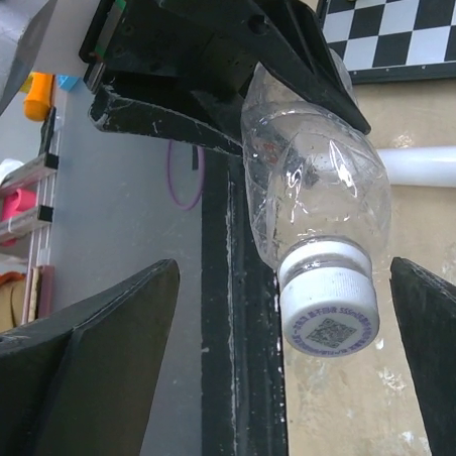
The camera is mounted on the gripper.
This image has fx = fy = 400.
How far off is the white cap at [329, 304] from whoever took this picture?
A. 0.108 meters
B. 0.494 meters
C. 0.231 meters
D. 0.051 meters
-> A
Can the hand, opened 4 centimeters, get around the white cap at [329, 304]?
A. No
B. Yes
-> B
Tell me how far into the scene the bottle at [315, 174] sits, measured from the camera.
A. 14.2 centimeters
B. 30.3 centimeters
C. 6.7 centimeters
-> A
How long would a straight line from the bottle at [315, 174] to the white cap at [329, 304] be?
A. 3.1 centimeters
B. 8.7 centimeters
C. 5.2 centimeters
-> C
